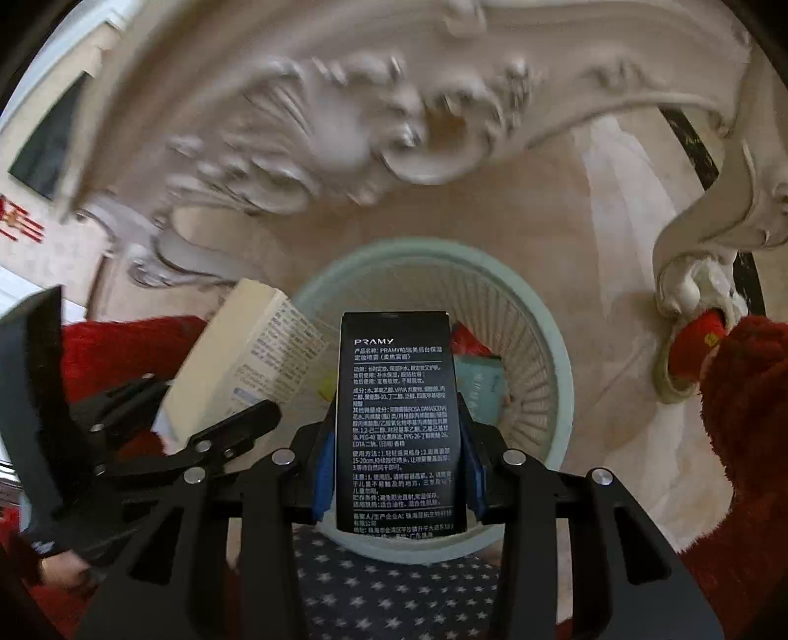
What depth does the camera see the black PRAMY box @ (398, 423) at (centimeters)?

Estimated at 9.1 centimeters.

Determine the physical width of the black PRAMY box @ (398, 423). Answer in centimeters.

About 3.9 centimeters.

